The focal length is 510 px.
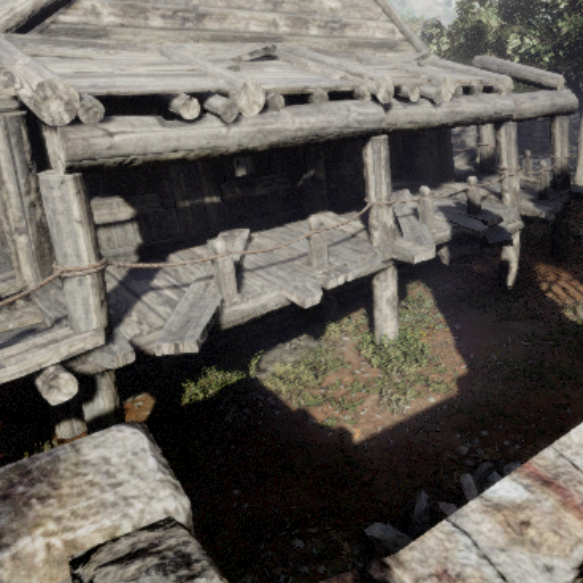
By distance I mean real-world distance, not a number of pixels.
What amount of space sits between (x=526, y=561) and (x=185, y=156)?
5474 mm

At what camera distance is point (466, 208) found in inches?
409

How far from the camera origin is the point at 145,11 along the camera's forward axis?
7.84 m

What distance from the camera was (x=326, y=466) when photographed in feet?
22.2

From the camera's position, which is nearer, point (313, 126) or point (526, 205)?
point (313, 126)

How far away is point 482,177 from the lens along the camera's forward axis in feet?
43.3

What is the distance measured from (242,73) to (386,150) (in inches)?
95.5

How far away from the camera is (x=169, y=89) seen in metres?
6.00

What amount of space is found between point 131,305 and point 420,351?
4652 mm

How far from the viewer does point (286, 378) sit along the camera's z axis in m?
8.77

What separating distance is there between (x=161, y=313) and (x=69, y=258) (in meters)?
1.28

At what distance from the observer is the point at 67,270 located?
18.6 ft

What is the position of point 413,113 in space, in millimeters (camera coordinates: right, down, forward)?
(2091, -3009, 8200)

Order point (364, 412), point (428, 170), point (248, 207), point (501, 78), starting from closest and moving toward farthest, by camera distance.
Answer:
point (364, 412) → point (248, 207) → point (501, 78) → point (428, 170)

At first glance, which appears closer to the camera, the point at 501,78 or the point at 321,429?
the point at 321,429

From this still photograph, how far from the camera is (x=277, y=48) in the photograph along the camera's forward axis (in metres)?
8.74

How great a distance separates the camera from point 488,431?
22.7 ft

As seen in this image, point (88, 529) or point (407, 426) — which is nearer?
point (88, 529)

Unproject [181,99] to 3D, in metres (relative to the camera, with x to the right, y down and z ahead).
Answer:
(-1.24, -2.27, 6.10)

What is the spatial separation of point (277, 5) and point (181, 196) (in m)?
3.85

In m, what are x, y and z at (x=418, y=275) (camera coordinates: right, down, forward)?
(3.20, -0.41, 12.25)

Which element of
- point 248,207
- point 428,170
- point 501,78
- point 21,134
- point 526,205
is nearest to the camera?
point 21,134

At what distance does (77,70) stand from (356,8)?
602 cm
